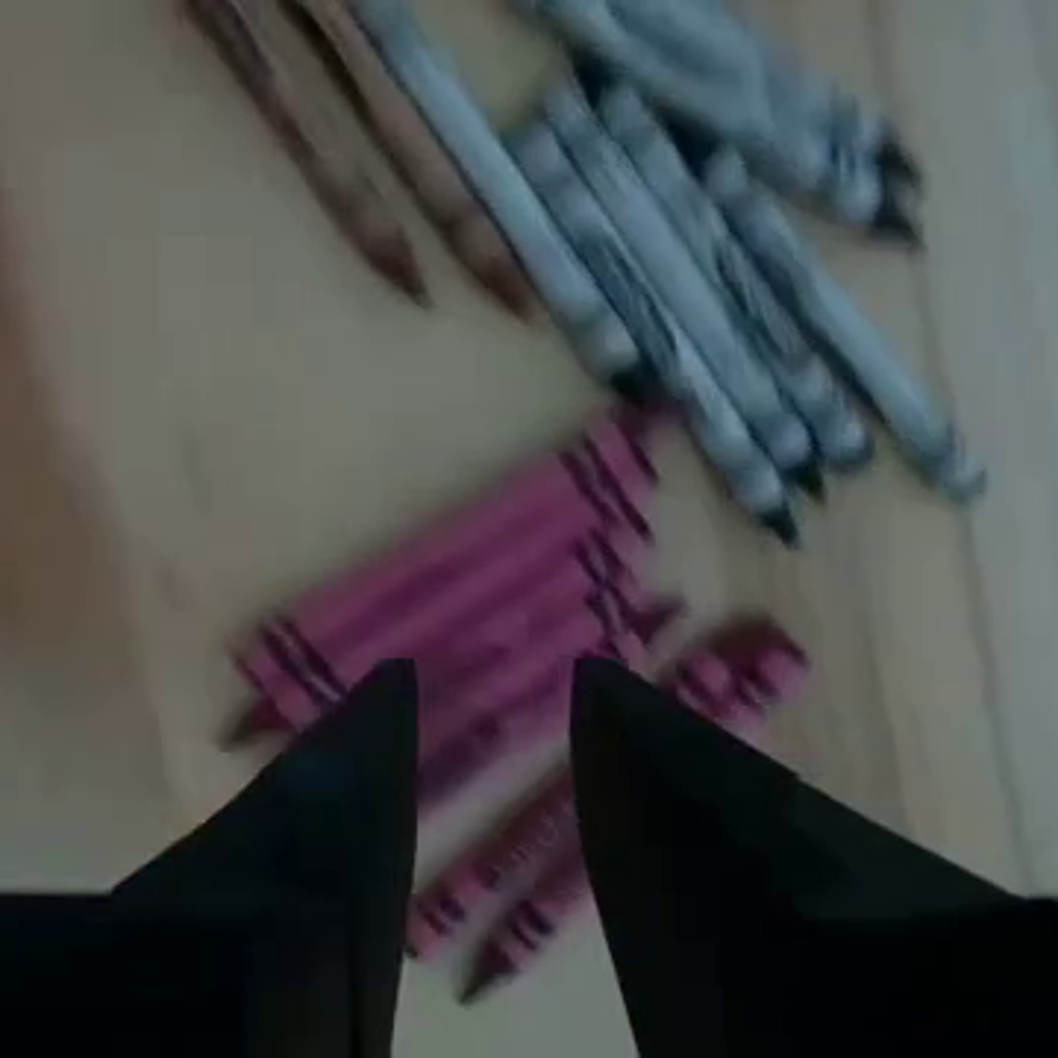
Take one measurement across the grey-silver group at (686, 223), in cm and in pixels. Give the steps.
Real span ≈ 6.5 cm
Opposite edges: (576, 349), (815, 78)
Span in pixels = sqrt((815 - 576)^2 + (349 - 78)^2) = 361 px
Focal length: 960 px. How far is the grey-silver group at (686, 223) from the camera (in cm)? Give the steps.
Distance = focal length * real span / span in pixels = 960 * 6.5 / 361 = 17.3 cm
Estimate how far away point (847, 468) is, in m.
0.18
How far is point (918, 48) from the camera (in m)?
0.18
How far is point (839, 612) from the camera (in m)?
0.18
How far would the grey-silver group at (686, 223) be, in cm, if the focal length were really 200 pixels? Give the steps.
Distance = focal length * real span / span in pixels = 200 * 6.5 / 361 = 3.6 cm
